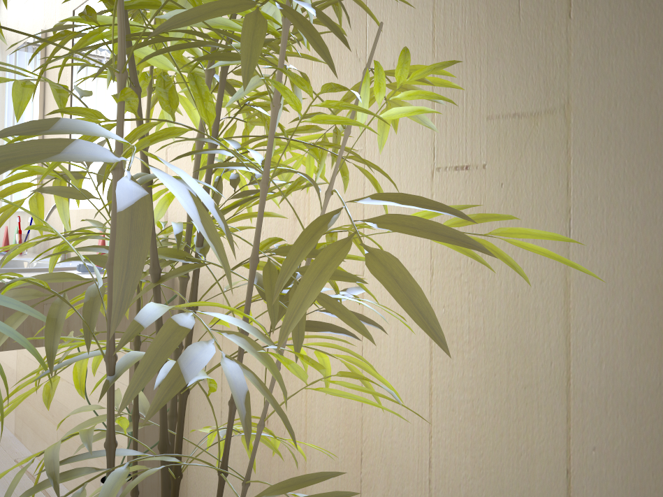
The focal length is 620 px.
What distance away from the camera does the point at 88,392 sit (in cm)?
208

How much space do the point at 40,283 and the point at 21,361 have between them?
2366 millimetres

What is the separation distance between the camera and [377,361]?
1.24 m

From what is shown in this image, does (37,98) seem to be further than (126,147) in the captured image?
Yes

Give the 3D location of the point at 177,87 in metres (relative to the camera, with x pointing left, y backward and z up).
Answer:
(0.48, -1.89, 0.50)

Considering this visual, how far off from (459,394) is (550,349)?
202 mm

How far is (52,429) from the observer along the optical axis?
7.73 feet

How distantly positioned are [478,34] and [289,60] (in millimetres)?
548

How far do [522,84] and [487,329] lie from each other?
0.40 metres

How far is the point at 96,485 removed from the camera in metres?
2.02

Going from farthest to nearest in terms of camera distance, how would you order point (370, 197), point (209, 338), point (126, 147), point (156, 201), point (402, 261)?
point (156, 201), point (209, 338), point (402, 261), point (126, 147), point (370, 197)

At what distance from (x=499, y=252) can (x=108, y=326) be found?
0.42 meters

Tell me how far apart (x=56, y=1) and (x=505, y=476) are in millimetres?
2810

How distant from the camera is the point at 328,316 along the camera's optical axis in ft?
4.43

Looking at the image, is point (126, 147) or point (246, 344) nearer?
point (246, 344)

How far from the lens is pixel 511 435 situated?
101cm

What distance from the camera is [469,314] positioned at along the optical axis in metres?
1.06

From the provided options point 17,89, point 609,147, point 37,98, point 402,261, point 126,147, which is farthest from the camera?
point 37,98

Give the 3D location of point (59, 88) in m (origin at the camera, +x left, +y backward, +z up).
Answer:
(0.32, -0.73, 0.19)

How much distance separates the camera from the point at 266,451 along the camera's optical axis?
1531 millimetres

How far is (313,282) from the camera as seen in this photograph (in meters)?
0.48

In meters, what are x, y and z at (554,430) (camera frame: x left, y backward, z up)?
(-0.34, -0.95, -0.27)
